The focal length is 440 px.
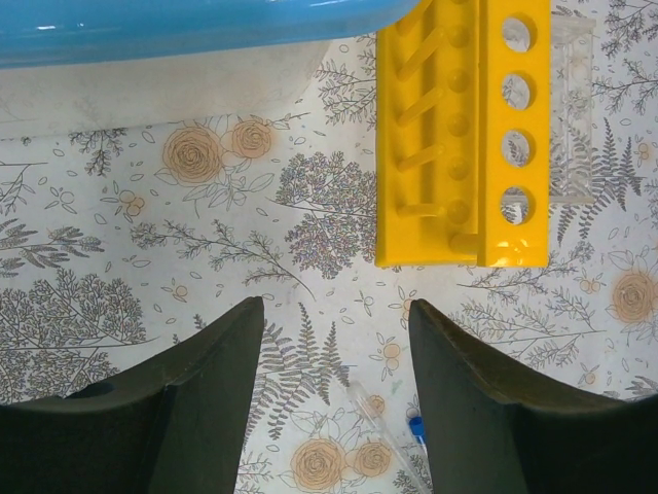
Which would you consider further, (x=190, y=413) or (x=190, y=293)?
(x=190, y=293)

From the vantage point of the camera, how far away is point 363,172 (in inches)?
12.70

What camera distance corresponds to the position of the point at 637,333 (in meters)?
0.36

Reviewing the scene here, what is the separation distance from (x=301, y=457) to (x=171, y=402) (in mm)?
279

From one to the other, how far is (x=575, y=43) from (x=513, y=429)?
1.255 ft

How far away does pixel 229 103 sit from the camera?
0.27m

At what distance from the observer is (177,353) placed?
95 mm

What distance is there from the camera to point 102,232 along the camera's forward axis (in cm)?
29.7

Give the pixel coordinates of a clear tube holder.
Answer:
[573,102]

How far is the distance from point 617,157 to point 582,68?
7.8cm

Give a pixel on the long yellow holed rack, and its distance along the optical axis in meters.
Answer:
(465,133), 0.316 meters

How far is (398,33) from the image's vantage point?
0.31 metres

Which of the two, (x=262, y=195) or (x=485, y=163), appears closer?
(x=485, y=163)

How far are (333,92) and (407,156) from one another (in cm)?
7.1

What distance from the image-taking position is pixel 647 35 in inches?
14.05

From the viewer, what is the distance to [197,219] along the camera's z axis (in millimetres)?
306

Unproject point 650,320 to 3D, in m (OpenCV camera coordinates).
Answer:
(0.273, 0.063, 0.362)

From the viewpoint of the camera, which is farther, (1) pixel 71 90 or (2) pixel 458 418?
(1) pixel 71 90

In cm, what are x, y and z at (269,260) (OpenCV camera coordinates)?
(-4.1, 1.0, 31.3)
